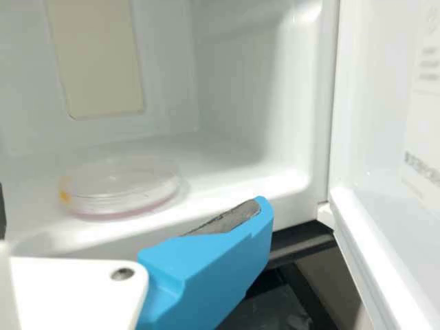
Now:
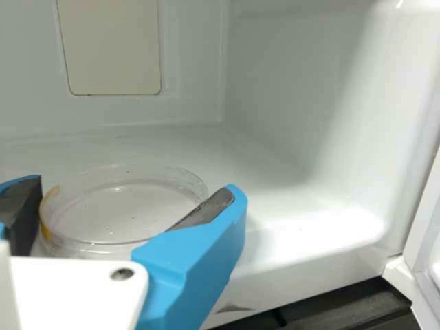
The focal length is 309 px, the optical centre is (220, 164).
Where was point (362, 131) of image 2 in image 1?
[287, 113]
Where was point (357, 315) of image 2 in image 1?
[296, 246]
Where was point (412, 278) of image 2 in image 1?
[332, 213]
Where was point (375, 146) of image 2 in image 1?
[295, 122]
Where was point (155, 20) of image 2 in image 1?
[134, 52]
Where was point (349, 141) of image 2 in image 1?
[281, 123]
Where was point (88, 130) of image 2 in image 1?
[86, 146]
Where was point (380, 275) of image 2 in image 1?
[315, 219]
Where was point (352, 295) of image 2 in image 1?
[293, 233]
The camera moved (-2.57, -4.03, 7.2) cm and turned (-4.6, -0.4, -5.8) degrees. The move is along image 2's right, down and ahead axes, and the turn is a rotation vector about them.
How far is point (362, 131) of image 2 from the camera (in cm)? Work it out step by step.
Same point in image 1: (287, 113)
Lens distortion: small
With the camera's turn undone = (287, 113) rotated by (4.6, 0.4, 5.8) degrees = (297, 94)
Parallax in x = 297 − 362 = -65 px
Pixels from centre = 297 − 220 = 77 px
Depth = (focal length × move right − pixels from centre × move ahead) ÷ parallax = (309 × (-2.57) − 77 × 7.2) ÷ (-65) = (-794.13 − 554.4) ÷ (-65) = -1348.53 ÷ (-65) = 20.7 cm
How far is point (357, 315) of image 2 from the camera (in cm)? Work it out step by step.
Same point in image 1: (296, 246)
Lens distortion: small
With the camera's turn undone = (296, 246) rotated by (4.6, 0.4, 5.8) degrees = (290, 227)
Parallax in y = 227 − 315 = -88 px
Pixels from centre = 227 − 164 = 63 px
Depth = (focal length × move down − pixels from centre × move ahead) ÷ parallax = (309 × (-4.03) − 63 × 7.2) ÷ (-88) = (-1245.27 − 453.6) ÷ (-88) = -1698.87 ÷ (-88) = 19.3 cm
